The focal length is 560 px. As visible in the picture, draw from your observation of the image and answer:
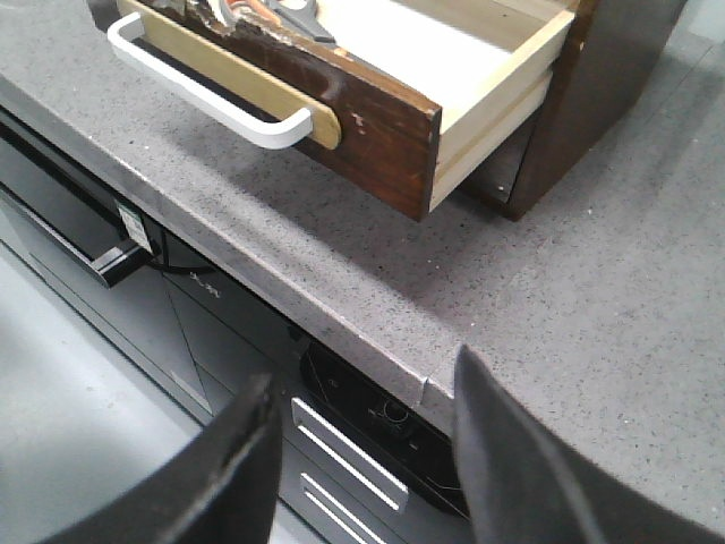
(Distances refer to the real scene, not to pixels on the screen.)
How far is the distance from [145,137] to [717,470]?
0.52m

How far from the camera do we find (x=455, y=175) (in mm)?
326

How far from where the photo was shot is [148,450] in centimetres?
124.1

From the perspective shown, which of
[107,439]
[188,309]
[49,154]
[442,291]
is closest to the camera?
[442,291]

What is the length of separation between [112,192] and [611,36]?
481 mm

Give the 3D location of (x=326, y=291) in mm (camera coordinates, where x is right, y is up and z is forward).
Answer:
(-24, -25, 421)

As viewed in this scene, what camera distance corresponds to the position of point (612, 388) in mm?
377

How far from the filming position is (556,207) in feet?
1.59

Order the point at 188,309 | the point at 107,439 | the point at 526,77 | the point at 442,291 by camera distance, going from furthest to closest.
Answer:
the point at 107,439 > the point at 188,309 > the point at 442,291 > the point at 526,77

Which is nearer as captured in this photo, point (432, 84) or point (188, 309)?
point (432, 84)

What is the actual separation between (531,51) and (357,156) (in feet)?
0.38

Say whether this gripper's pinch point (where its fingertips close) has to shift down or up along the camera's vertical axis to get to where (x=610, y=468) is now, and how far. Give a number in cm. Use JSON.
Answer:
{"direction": "down", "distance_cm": 9.6}

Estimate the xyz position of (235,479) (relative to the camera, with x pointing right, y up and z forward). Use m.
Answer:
(-0.017, -0.031, 0.079)

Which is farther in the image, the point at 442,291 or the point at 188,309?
the point at 188,309

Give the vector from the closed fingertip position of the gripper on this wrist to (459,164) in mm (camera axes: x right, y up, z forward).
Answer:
(55, 86, 205)

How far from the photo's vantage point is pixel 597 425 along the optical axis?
0.36 meters

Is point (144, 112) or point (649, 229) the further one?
point (144, 112)

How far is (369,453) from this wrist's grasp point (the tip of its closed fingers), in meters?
0.47

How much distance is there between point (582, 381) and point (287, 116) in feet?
0.85

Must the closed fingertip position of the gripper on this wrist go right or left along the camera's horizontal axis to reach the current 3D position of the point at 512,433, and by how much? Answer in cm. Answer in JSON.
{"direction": "right", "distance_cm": 2.0}

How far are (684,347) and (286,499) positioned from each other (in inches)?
33.70

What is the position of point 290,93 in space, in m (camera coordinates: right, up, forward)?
(-0.039, 0.094, 0.319)

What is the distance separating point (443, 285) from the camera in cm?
42.6

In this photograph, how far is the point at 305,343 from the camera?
504 millimetres

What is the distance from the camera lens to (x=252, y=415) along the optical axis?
92 mm

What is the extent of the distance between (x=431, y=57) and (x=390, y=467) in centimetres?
37.4

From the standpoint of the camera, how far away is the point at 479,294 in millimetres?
422
